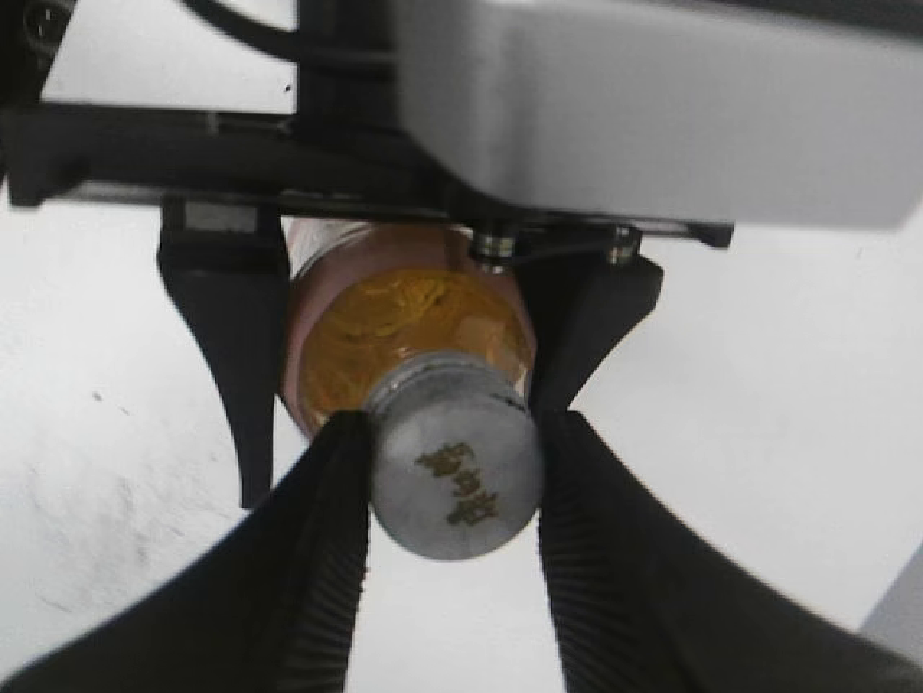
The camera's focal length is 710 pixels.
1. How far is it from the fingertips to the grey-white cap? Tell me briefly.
Right now, the grey-white cap is 1.3 cm from the gripper tips.
